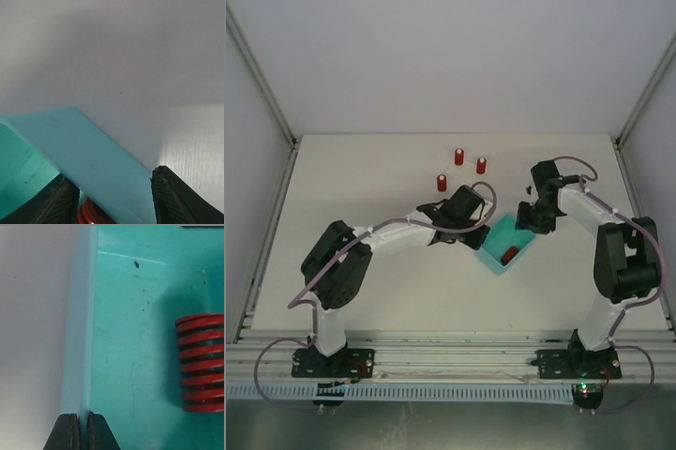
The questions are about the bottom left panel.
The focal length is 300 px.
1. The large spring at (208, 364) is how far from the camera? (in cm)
15.7 cm
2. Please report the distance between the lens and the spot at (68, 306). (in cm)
16.6 cm
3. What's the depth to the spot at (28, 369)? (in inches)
6.4 in
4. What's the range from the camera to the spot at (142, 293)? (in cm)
17.5 cm
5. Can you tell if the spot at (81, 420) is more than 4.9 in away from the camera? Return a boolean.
false
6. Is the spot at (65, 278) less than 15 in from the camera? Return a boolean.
true
